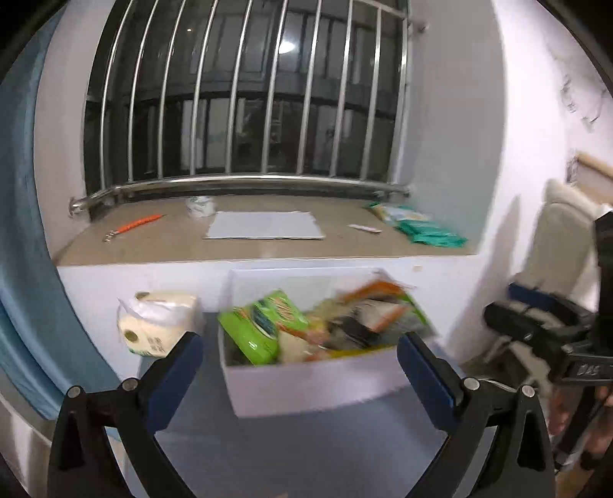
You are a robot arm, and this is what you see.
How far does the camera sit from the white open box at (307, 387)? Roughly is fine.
25cm

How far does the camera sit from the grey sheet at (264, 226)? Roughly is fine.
57cm

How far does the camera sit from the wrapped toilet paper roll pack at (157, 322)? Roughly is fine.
30cm

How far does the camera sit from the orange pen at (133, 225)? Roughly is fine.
51cm

